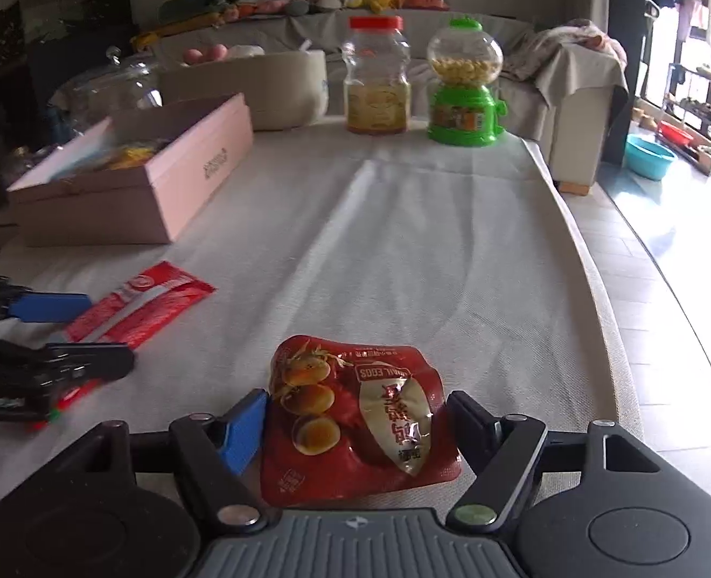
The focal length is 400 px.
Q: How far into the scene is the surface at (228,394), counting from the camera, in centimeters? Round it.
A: 18 cm
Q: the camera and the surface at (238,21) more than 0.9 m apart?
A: yes
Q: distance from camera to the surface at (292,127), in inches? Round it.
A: 19 in
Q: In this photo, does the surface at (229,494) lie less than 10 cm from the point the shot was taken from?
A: yes
